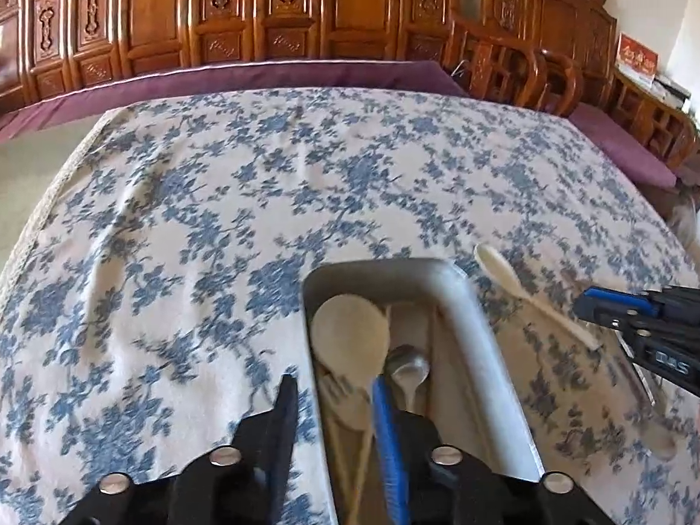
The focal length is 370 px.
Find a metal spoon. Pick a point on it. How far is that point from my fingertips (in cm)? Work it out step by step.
Where the fingertips would meet: pixel (336, 390), depth ≈ 13.1 cm
Metal spoon: pixel (409, 369), depth ≈ 26.3 cm
Forward = object depth - fingertip depth = 26.3 - 13.1 = 13.2 cm
Right of the fingertips ≈ 5.3 cm
Down from the fingertips ≈ 2.0 cm
Straight-line distance = sqrt(forward^2 + right^2 + down^2) = sqrt(13.2^2 + 5.3^2 + 2.0^2) = 14.4 cm
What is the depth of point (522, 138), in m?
0.559
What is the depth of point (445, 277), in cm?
27.7
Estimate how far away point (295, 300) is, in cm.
30.6
